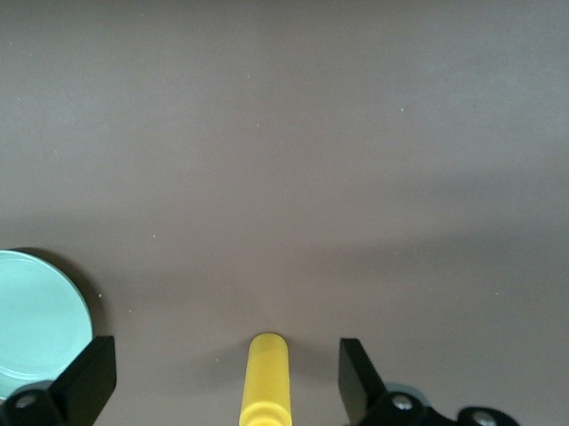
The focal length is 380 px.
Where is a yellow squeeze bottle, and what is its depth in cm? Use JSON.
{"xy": [266, 408], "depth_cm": 34.0}
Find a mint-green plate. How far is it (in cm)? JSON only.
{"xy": [14, 317], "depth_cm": 48.2}
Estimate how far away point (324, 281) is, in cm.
45.6
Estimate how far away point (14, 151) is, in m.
0.450
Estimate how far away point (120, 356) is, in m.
0.489
